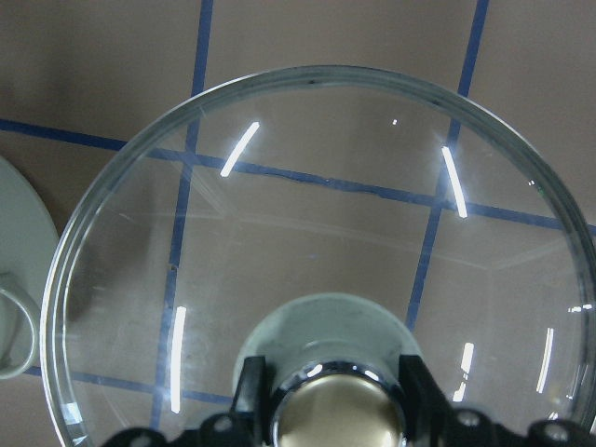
Determine whether the surface at (x=290, y=43) is located at a distance greater than 57 cm from the camera.
[A] No
[B] Yes
-> A
is the surface at (x=169, y=277) nearer to camera compared to the surface at (x=240, y=82)
[A] Yes
[B] No
-> B
Of the surface at (x=392, y=274) and the surface at (x=281, y=421), which one is farther from the camera?
[A] the surface at (x=392, y=274)
[B] the surface at (x=281, y=421)
-> A
depth of the surface at (x=494, y=198)
[A] 18.3 cm
[B] 39.6 cm
-> B
Guess how far the surface at (x=264, y=271) is from the lens.
[A] 19.7 cm
[B] 85.8 cm
[C] 41.1 cm
-> C
